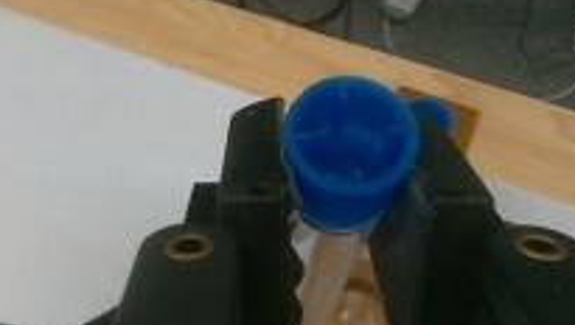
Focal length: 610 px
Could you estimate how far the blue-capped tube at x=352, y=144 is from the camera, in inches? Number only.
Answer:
3.5
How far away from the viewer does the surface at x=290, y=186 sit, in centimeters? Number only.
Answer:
8.2
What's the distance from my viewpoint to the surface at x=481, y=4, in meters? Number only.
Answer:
1.478
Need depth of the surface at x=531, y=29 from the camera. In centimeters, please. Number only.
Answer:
142.6
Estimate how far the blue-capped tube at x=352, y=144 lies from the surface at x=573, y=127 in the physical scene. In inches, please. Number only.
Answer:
13.7
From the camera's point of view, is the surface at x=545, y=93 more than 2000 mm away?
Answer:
No.
